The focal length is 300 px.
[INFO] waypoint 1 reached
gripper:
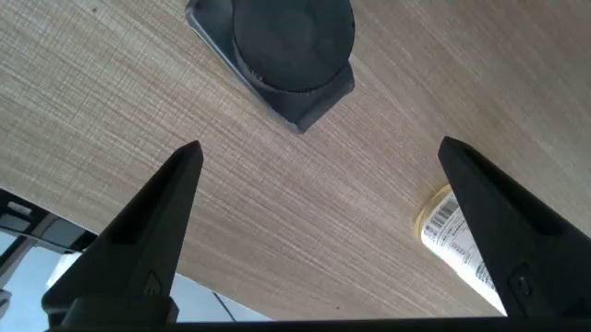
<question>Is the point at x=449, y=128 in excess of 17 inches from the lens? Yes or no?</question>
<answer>no</answer>
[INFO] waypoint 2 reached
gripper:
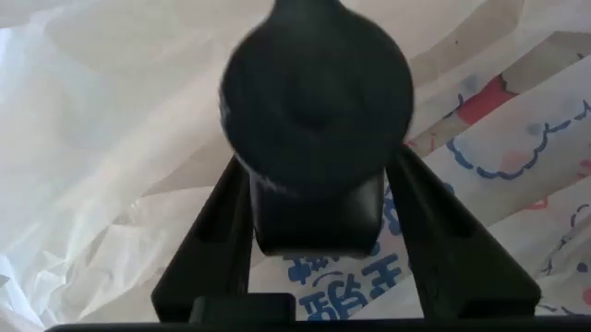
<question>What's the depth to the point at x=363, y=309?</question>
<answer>about 5.7 inches</answer>
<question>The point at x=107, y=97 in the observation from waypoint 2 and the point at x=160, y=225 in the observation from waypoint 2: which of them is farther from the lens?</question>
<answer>the point at x=160, y=225 in the observation from waypoint 2</answer>
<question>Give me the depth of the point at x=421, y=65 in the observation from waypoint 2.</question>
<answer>about 6.8 inches</answer>
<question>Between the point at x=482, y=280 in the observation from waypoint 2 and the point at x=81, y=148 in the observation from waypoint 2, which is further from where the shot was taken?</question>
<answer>the point at x=81, y=148 in the observation from waypoint 2</answer>
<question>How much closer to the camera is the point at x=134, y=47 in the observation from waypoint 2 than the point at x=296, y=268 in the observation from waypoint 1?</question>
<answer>4.7 inches</answer>
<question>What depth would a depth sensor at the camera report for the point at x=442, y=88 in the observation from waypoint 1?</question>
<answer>about 9.2 inches</answer>
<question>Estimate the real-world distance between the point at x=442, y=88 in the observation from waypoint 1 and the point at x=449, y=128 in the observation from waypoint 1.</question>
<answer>about 1.3 inches</answer>
